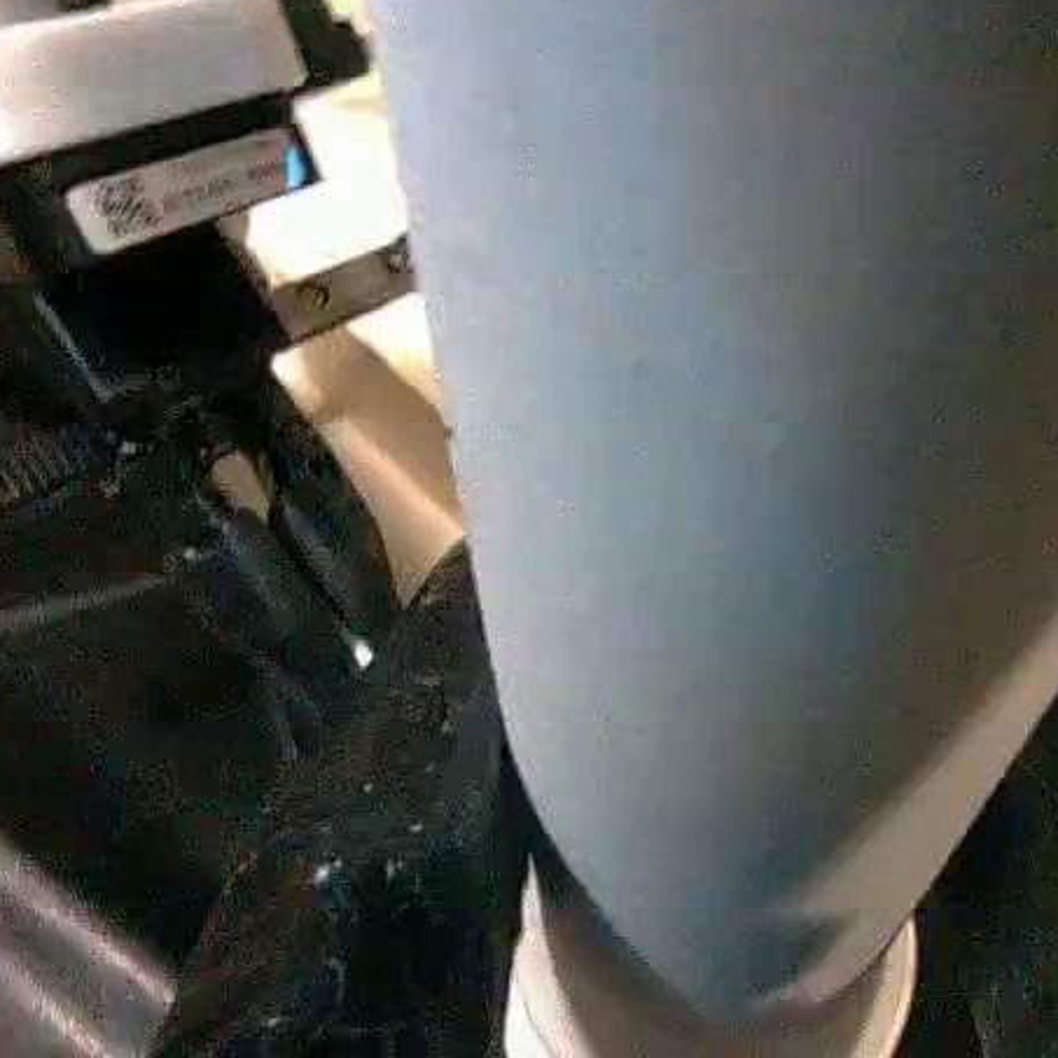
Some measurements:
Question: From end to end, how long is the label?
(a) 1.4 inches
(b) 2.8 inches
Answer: a

